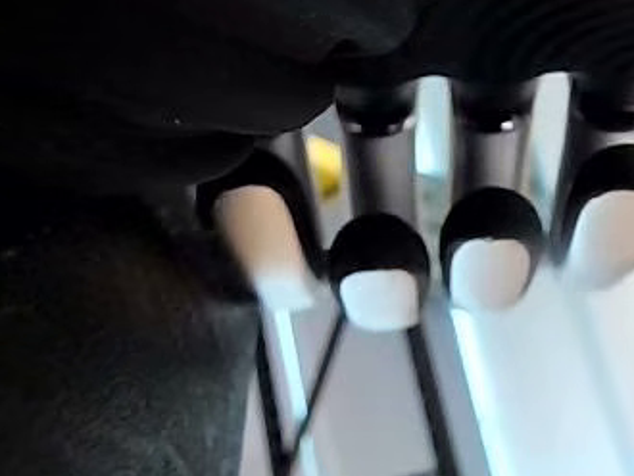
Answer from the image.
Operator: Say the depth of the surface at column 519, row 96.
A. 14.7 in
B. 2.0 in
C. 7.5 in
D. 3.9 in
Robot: D. 3.9 in
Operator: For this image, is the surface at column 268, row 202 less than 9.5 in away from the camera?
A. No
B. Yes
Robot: B. Yes
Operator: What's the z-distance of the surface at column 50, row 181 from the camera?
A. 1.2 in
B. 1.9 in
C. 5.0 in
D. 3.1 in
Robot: D. 3.1 in
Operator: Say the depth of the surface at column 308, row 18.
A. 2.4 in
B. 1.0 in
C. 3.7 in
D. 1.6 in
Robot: A. 2.4 in
